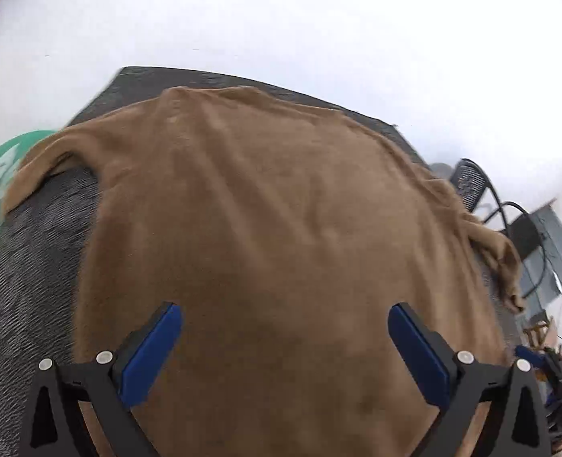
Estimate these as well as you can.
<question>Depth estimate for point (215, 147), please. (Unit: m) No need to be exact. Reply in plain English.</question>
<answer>Point (215, 147) appears at a camera distance of 0.26 m.</answer>
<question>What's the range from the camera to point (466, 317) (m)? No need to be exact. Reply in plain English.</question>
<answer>Point (466, 317) appears at a camera distance of 0.23 m.</answer>
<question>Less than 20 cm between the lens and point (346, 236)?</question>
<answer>no</answer>
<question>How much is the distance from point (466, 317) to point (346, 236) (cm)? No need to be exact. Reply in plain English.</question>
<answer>Point (346, 236) lies at a distance from point (466, 317) of about 19 cm.</answer>
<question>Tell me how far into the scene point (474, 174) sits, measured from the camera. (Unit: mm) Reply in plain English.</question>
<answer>In this image, the depth of point (474, 174) is roughly 741 mm.</answer>
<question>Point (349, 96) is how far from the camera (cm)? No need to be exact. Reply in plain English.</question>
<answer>The distance from the camera to point (349, 96) is 57 cm.</answer>
